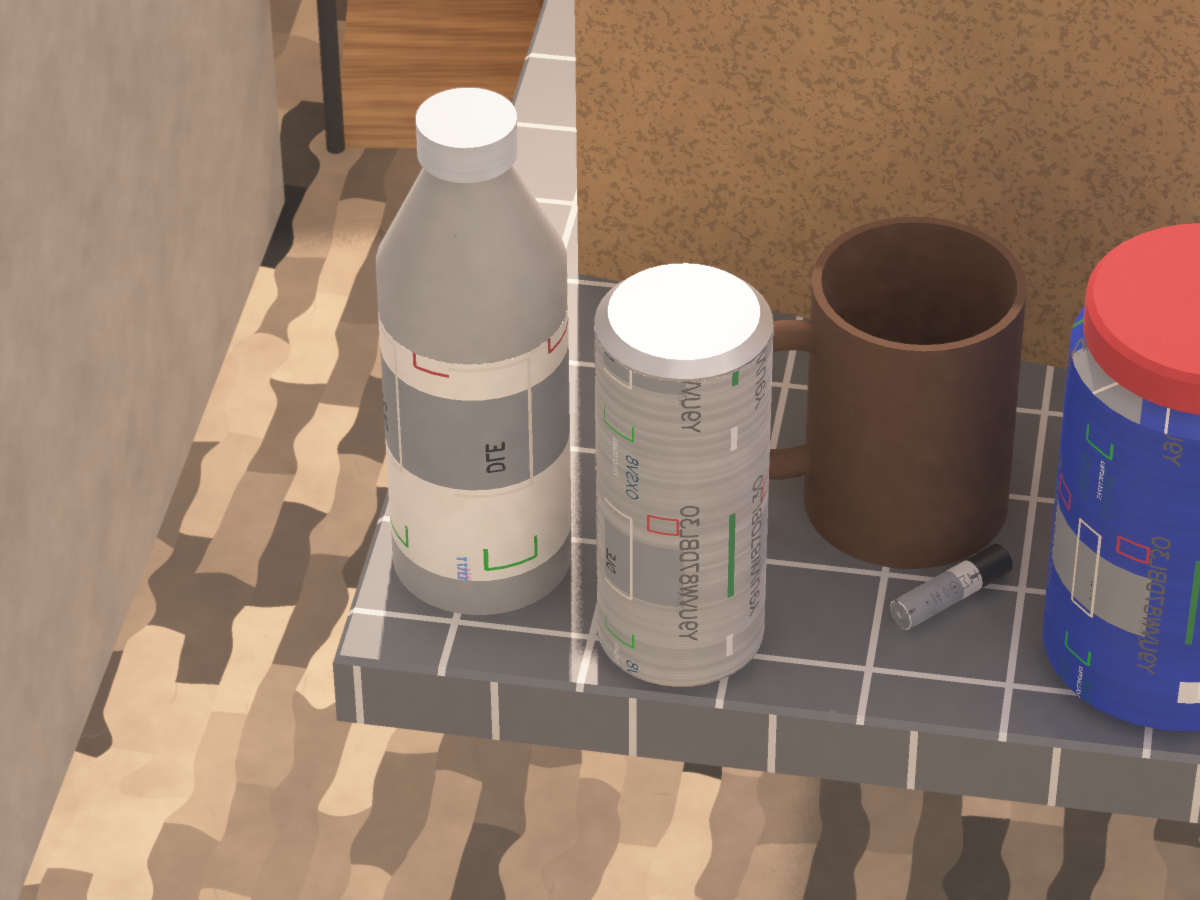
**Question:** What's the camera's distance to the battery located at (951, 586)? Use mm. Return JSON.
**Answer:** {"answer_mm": 1224}

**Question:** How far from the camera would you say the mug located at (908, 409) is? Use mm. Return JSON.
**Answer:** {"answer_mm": 1199}

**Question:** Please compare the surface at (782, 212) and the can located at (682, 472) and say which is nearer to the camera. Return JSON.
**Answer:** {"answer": "can located at (682, 472)"}

